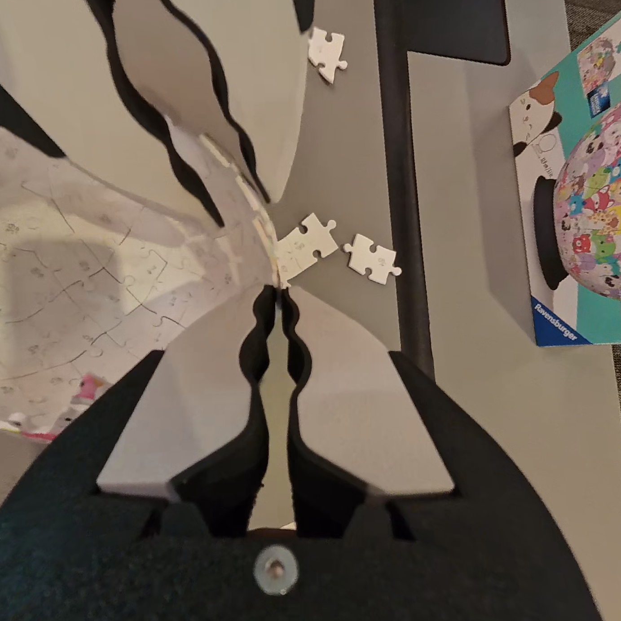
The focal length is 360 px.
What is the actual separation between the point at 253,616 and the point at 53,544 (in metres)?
0.033

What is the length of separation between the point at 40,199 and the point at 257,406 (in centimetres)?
14.9

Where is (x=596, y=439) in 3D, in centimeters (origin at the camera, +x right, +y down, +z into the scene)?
(20.9, 9.6, 28.7)

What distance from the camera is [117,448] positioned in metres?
0.065

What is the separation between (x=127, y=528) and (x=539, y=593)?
0.200 feet

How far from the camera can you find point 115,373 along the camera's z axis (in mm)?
171

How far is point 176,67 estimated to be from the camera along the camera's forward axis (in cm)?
23.0

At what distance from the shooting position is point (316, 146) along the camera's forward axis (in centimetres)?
25.2

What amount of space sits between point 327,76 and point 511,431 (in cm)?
28.0

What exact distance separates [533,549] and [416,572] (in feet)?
0.070

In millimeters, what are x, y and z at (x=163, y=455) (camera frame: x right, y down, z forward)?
(-28, 27, 65)

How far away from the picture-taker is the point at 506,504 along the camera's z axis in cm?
6.4

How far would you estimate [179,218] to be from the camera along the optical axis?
0.119 m

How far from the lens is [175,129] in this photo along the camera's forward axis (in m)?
0.133

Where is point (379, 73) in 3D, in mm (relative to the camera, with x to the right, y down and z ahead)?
(47, -173, 276)

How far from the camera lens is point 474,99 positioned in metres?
0.299

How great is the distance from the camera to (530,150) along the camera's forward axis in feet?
0.945
